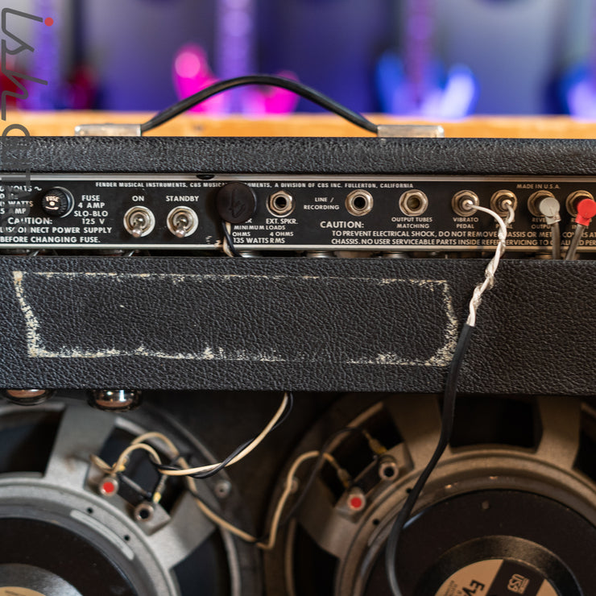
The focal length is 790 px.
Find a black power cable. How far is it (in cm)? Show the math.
Location: (433, 461)
Endpoints: (390, 586), (472, 328)
Size in pixels = sqrt((472 - 390)**2 + (586 - 328)**2) = 271 px
Actual size ~ 17.0 cm
Distance = focal length * actual size / size in pixels = 790 * 17.0 / 271 = 49.6 cm
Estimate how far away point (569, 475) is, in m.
0.543
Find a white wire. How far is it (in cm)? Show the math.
Location: (192, 482)
Endpoints: (91, 456), (337, 468)
Size in pixels = sqrt((337 - 91)**2 + (468 - 456)**2) = 246 px
Actual size ~ 18.6 cm
Distance = focal length * actual size / size in pixels = 790 * 18.6 / 246 = 59.7 cm
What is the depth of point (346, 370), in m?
0.493
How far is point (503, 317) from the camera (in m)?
0.487
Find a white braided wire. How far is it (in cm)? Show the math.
Location: (493, 261)
Endpoints: (472, 325), (507, 203)
Size in pixels = sqrt((507 - 472)**2 + (325 - 203)**2) = 127 px
Actual size ~ 7.7 cm
Distance = focal length * actual size / size in pixels = 790 * 7.7 / 127 = 47.9 cm
